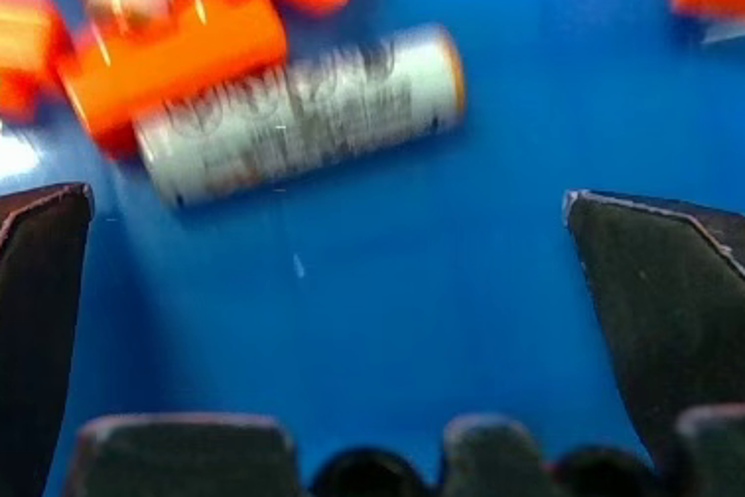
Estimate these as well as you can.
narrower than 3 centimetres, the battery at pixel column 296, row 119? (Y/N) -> Y
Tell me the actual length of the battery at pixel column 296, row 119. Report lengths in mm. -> 45
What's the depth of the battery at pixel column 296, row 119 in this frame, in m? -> 0.107
